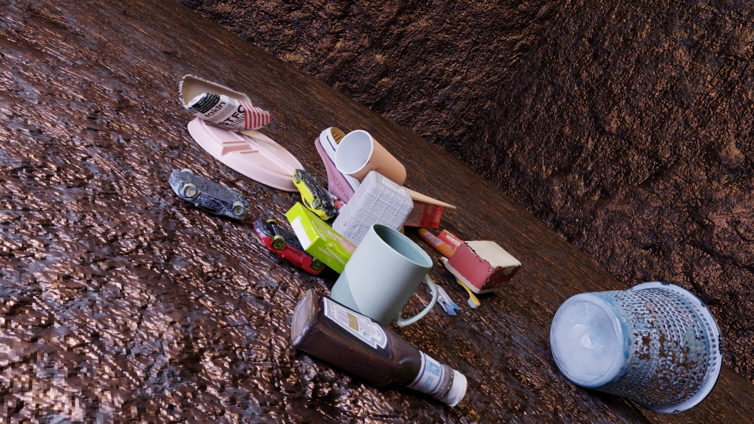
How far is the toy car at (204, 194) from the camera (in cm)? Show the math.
Edge pixels: (169, 177), (248, 212)
True span ≈ 10.7 cm
Apparent span = √((248 − 169)² + (212 − 177)²) = 86 px
Focal length ≈ 540 px
Distance = focal length × true span / apparent span = 540 × 10.7 / 86 = 67.2 cm
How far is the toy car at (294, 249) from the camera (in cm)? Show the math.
Edge pixels: (255, 221), (321, 272)
True span ≈ 10.3 cm
Apparent span = √((321 − 255)² + (272 − 221)²) = 83 px
Distance = focal length × true span / apparent span = 540 × 10.3 / 83 = 67.0 cm
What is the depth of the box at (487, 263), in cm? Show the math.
Edge pixels: (460, 243), (508, 283)
True span ≈ 11.8 cm
Apparent span = √((508 − 460)² + (283 − 243)²) = 62 px
Distance = focal length × true span / apparent span = 540 × 11.8 / 62 = 102.8 cm
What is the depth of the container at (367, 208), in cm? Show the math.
Edge pixels: (398, 184), (352, 243)
True span ≈ 11.9 cm
Apparent span = √((398 − 352)² + (243 − 184)²) = 75 px
Distance = focal length × true span / apparent span = 540 × 11.9 / 75 = 85.7 cm
